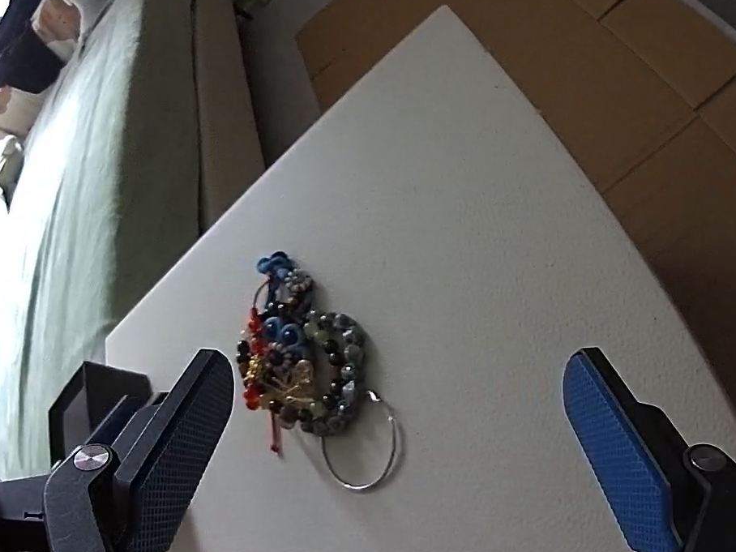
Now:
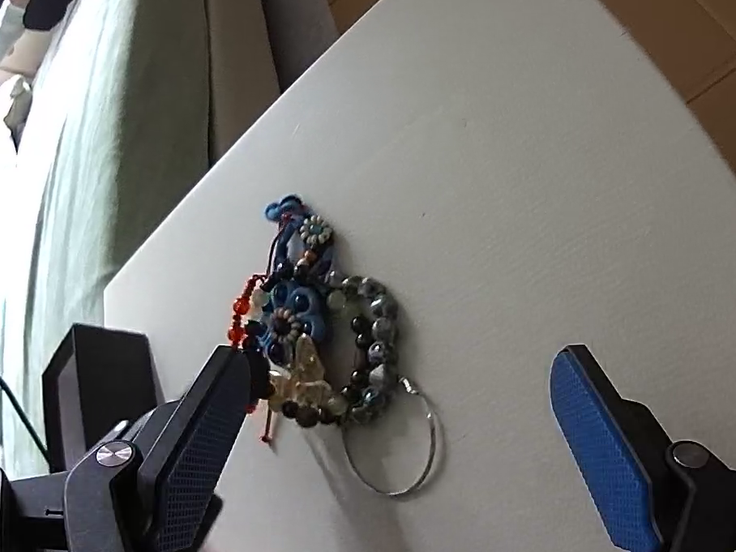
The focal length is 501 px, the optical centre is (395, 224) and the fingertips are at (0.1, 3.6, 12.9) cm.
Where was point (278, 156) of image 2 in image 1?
[265, 219]
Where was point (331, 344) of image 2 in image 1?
[314, 368]
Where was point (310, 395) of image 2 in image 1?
[297, 403]
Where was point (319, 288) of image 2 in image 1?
[302, 324]
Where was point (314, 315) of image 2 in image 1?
[302, 346]
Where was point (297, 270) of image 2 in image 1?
[282, 310]
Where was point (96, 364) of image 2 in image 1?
[104, 399]
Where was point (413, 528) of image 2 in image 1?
[380, 518]
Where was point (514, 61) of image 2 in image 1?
[451, 138]
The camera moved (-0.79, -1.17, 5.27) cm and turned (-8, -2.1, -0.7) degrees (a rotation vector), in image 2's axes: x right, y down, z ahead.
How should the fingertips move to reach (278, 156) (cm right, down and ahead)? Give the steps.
In image 1: (265, 219)
Lens distortion: small
Corrected for the turn = (265, 219) rotated by (8, 2.1, 0.7) degrees = (284, 147)
Disparity in y = 147 - 156 = -9 px, too small to triangulate
Depth by eye ≈ 27.3 cm
Right of the camera ≈ -6.5 cm
Down from the camera ≈ -3.8 cm
Offset = (right, down, depth) - fingertips = (-6.5, -3.8, 27.3) - (0.1, 3.6, 12.9) = (-6.6, -7.4, 14.4) cm
Between the fingers? no
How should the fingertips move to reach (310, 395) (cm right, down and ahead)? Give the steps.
In image 1: (297, 403)
Lens distortion: too large to triangulate
Depth by eye ≈ 19.2 cm
Right of the camera ≈ -3.4 cm
Down from the camera ≈ 6.9 cm
Offset = (right, down, depth) - fingertips = (-3.4, 6.9, 19.2) - (0.1, 3.6, 12.9) = (-3.5, 3.3, 6.3) cm
Between the fingers? no
